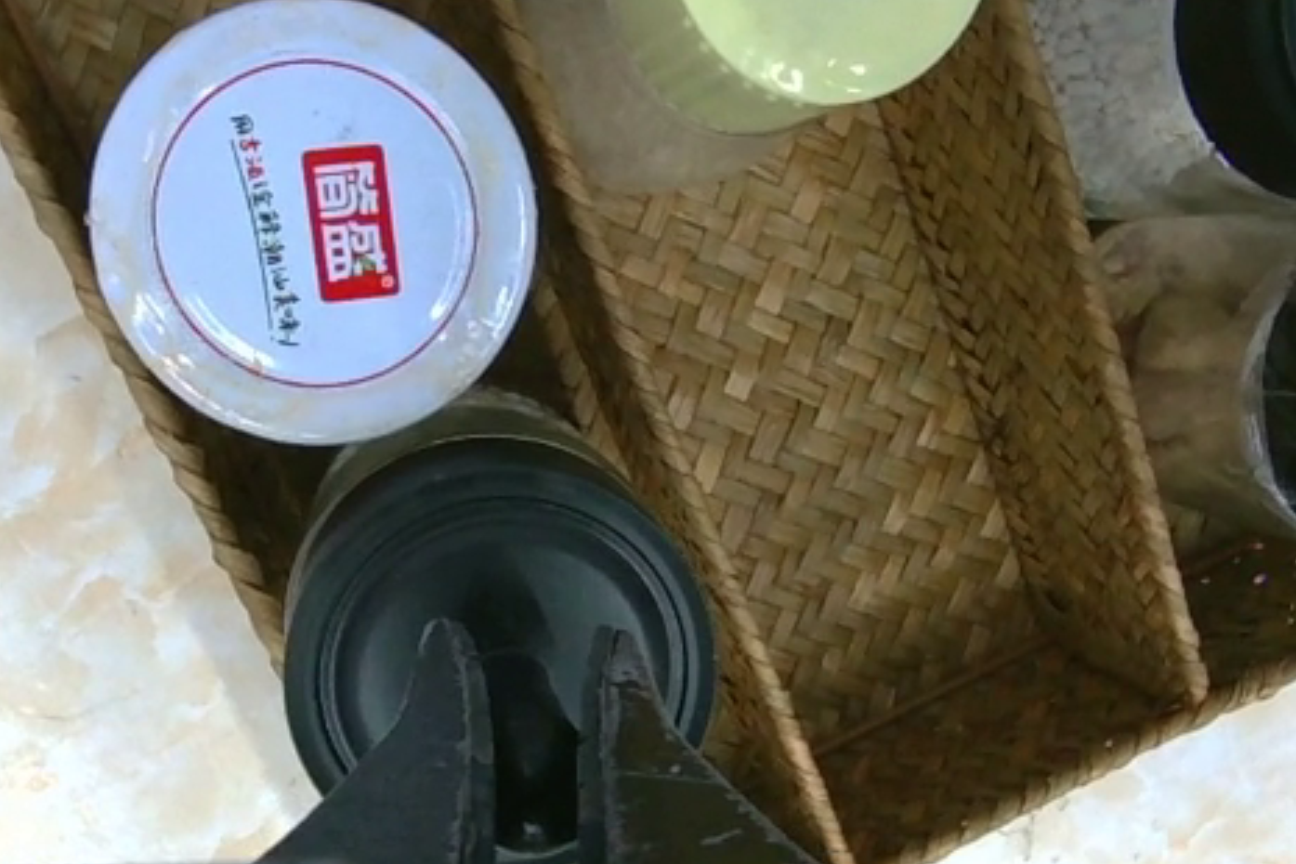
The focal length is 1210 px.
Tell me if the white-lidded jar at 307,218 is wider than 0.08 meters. no
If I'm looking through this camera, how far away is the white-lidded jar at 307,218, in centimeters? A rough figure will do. 17
